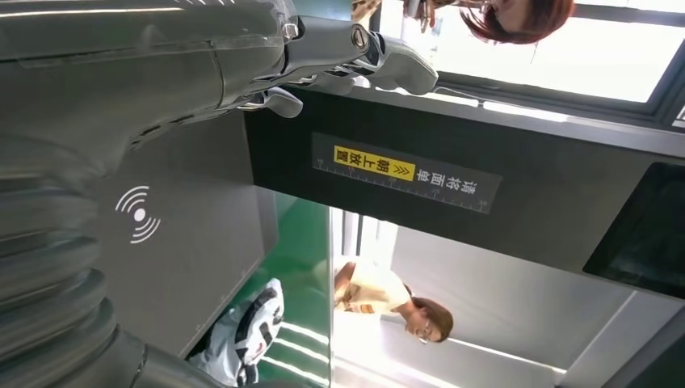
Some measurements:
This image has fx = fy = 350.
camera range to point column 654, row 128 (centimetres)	188.5
